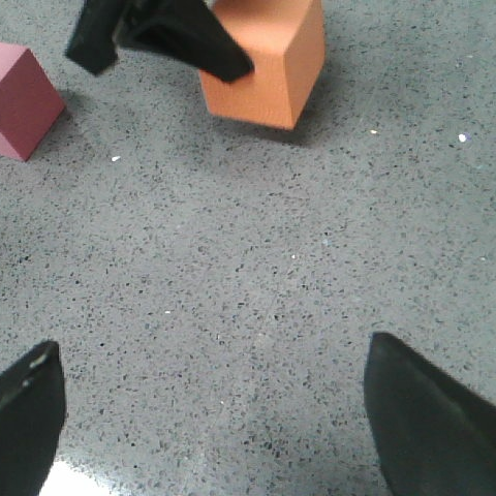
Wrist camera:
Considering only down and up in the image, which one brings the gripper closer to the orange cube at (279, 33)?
up
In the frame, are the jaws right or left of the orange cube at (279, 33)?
left
